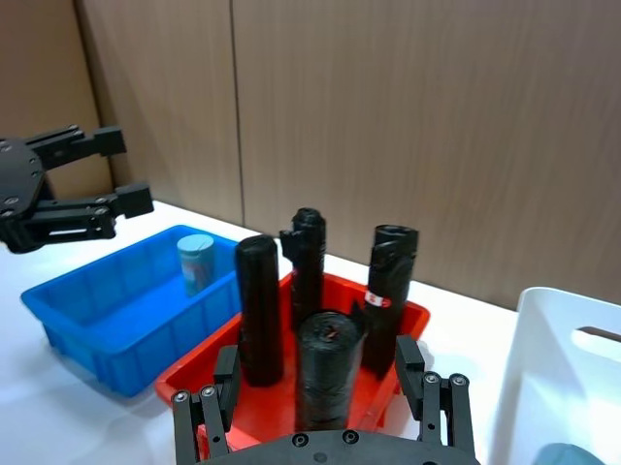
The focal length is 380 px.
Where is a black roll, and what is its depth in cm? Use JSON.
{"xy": [255, 252], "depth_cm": 34.1}
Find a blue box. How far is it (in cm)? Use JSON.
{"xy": [121, 315], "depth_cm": 50.2}
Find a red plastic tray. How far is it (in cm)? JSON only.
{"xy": [264, 416], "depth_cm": 37.4}
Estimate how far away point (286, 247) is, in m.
0.430
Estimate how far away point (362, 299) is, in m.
0.452
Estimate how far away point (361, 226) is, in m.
0.619
